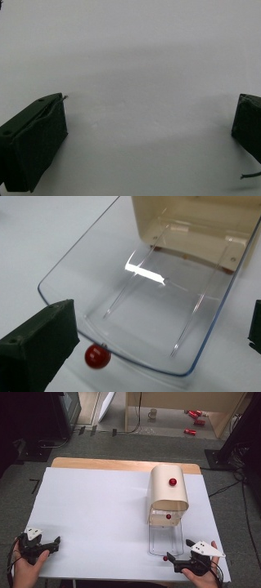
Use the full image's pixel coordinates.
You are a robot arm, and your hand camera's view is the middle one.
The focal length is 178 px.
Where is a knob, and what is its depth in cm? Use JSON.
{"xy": [97, 355], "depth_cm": 11.6}
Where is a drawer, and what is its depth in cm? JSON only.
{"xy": [151, 302], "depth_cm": 18.4}
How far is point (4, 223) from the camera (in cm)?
37.7
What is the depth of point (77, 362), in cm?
15.6
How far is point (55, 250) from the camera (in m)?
0.278
